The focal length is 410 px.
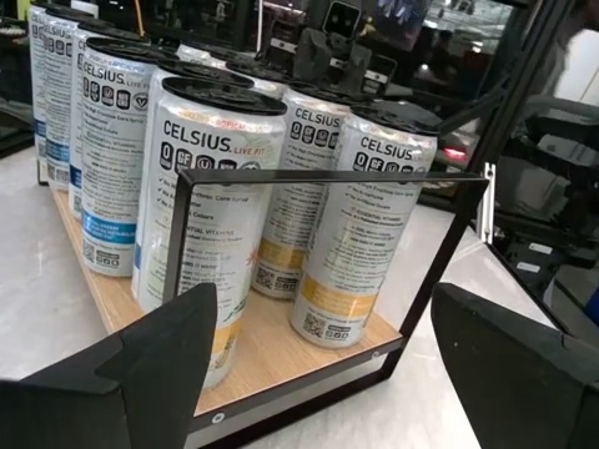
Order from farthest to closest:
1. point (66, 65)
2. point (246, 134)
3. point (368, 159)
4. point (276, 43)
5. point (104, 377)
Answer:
1. point (276, 43)
2. point (66, 65)
3. point (368, 159)
4. point (246, 134)
5. point (104, 377)

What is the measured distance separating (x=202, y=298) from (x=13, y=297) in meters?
0.301

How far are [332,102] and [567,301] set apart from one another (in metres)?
2.809

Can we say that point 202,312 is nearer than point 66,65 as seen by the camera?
Yes

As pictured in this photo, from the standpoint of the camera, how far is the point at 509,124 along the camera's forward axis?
709 mm

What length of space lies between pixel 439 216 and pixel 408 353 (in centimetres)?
43.1

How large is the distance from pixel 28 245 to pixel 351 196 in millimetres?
324

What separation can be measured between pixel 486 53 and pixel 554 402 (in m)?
3.058

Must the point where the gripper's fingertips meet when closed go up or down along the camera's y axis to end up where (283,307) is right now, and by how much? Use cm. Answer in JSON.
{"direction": "down", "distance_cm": 4.3}

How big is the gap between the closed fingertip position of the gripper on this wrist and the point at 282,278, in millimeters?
196

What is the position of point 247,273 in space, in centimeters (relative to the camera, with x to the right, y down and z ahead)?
(-2.6, 2.4, 20.0)

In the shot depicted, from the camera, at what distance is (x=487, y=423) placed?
8.2 centimetres

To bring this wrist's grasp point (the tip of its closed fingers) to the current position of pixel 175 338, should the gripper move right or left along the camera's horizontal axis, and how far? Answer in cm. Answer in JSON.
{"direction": "left", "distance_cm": 3.0}

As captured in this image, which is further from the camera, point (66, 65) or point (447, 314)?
point (66, 65)

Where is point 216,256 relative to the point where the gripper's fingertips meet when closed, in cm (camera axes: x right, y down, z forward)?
(-4.3, -0.6, 7.0)

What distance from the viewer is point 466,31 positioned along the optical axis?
2.585 meters

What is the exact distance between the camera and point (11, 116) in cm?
58.0

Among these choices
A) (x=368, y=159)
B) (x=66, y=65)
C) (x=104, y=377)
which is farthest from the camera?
(x=66, y=65)

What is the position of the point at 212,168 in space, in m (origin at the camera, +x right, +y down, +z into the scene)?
(-0.032, -0.021, 0.149)

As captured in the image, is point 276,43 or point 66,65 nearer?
point 66,65

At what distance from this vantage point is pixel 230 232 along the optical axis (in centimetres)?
17.5

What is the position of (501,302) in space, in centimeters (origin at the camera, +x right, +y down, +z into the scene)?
(25.0, 9.7, 50.9)

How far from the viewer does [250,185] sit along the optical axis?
16.8cm

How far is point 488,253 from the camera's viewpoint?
0.646m

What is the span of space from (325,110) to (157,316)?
19.8cm

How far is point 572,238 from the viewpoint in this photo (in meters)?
0.805

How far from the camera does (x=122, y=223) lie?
0.274 meters
